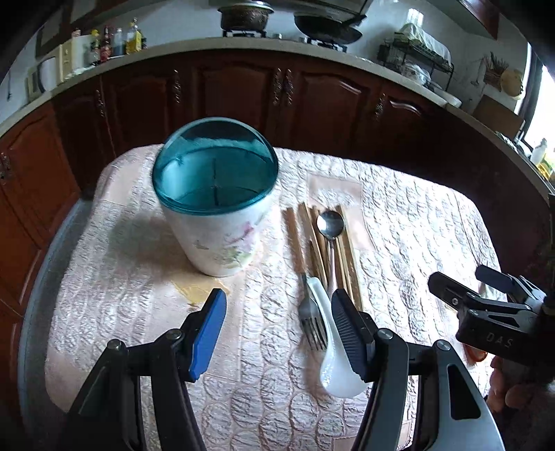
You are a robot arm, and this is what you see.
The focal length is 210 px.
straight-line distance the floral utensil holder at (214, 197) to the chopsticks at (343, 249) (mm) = 187
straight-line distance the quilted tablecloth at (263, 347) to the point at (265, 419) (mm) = 77
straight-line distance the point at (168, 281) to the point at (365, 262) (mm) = 260
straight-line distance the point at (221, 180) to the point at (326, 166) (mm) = 200
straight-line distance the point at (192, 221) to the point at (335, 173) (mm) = 270
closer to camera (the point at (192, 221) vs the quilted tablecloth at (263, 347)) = point at (192, 221)
